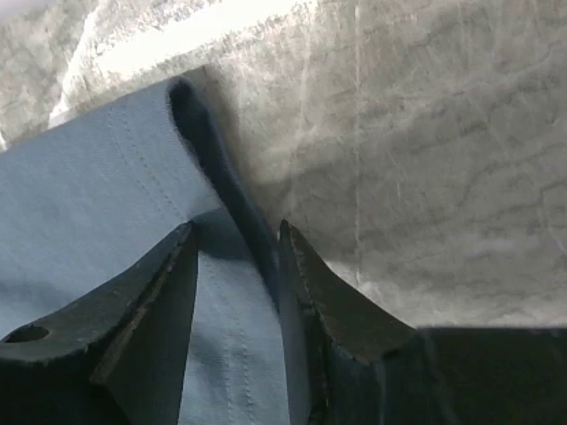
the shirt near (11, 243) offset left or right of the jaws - left: 0.083 metres
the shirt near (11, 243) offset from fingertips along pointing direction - 0.022 metres
